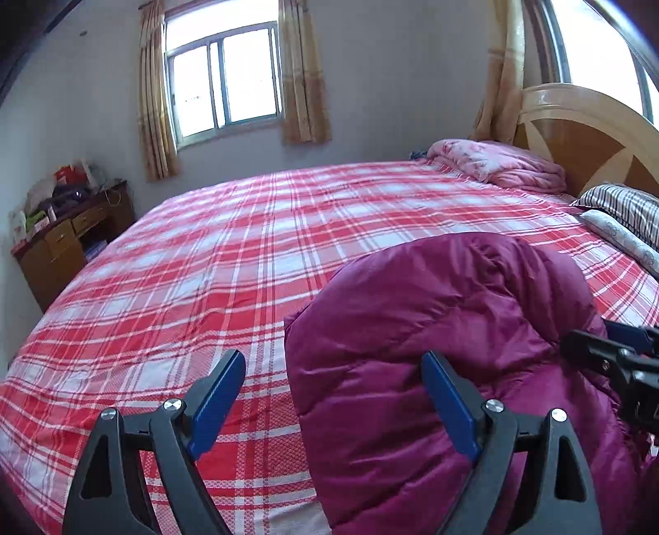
How far is pixel (x=433, y=91) from me, looking through this camera? No need to be exact. Tell me briefly. 1592 mm, roughly.
Say the depth of pixel (x=504, y=364). No need to be exact. Tell me briefly. Estimated at 103 mm.
what depth is pixel (x=244, y=419) at
No need to be exact. Answer in a sentence. The depth is 178 mm.
Could you estimate how far pixel (x=206, y=291) is from the camera? No need to be exact. Tell me briefly. Roughly 328 mm.
